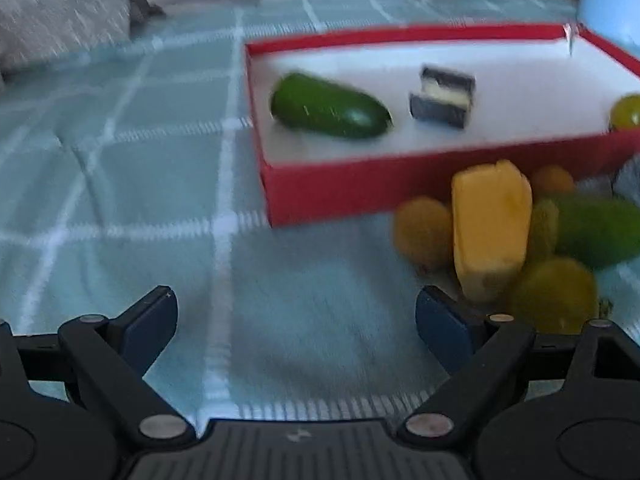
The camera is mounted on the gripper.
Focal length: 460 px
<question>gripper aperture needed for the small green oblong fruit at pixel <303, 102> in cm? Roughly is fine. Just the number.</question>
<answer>3</answer>
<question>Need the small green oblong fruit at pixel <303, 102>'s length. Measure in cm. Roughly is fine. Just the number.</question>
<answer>7</answer>
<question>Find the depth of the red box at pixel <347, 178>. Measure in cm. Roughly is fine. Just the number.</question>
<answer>20</answer>
